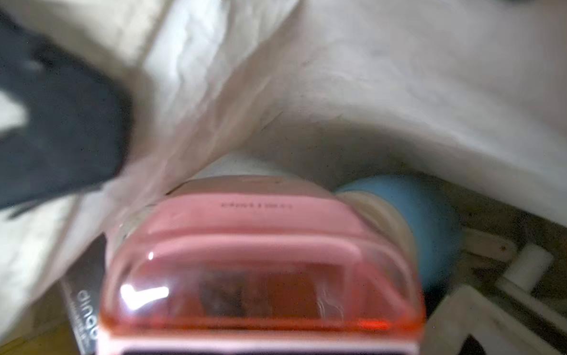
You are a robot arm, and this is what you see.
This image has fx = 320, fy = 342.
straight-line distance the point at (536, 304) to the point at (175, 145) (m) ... 0.163
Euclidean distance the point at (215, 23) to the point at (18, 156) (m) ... 0.040
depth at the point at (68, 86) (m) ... 0.048
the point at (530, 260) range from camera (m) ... 0.161
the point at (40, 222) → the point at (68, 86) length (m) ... 0.026
